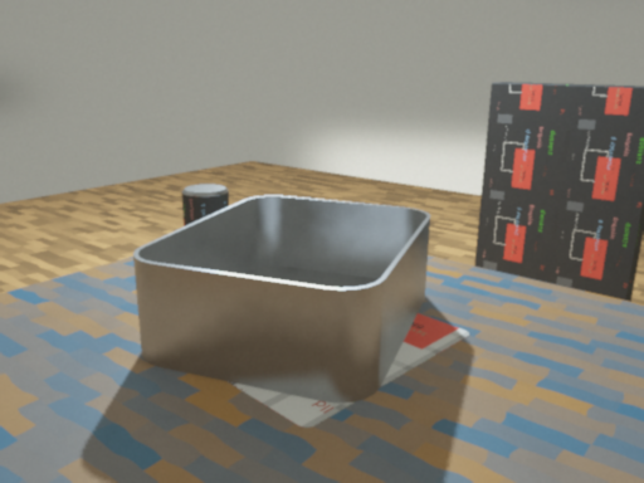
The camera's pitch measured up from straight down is 73 deg.
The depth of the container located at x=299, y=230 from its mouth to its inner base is 106 mm.
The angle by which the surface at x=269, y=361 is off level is 90 deg.
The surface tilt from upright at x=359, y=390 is 0 deg.
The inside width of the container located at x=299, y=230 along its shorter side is 251 mm.
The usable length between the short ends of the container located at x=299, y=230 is 311 mm.
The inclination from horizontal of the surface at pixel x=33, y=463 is 0 deg.
